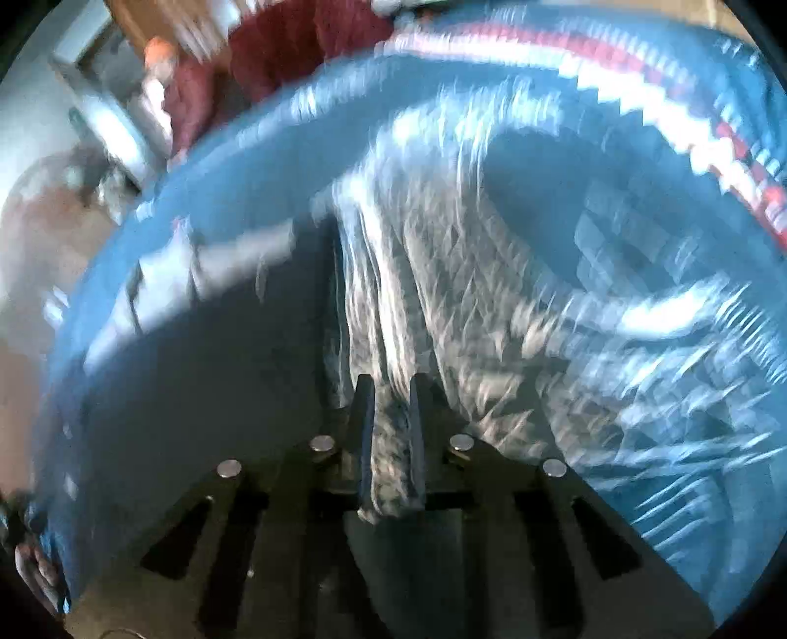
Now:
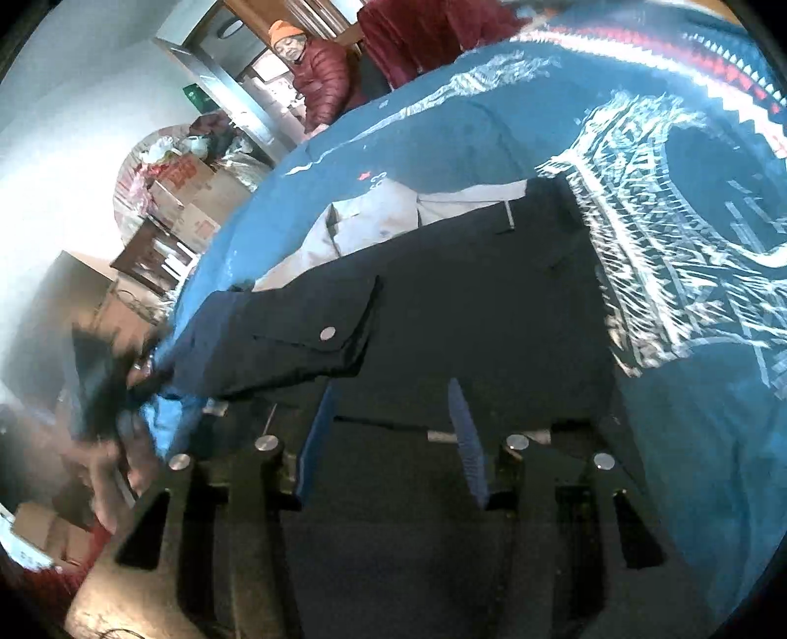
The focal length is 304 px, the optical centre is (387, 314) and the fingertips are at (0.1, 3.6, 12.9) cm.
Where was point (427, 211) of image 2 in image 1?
[197, 271]
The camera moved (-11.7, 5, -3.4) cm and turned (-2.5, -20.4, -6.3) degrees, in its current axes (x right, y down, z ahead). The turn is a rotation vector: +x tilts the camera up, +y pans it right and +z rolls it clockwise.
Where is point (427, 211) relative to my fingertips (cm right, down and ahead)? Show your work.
In image 1: (197, 271)
Lens distortion: too large to triangulate
Depth ≈ 31.5 cm
Right of the camera ≈ 4.3 cm
Down from the camera ≈ -11.2 cm
Offset = (right, down, depth) − fingertips = (4.3, -11.2, 31.5) − (0.1, 3.6, 12.9) = (4.2, -14.8, 18.6) cm
Is that point where the fingertips would close? no
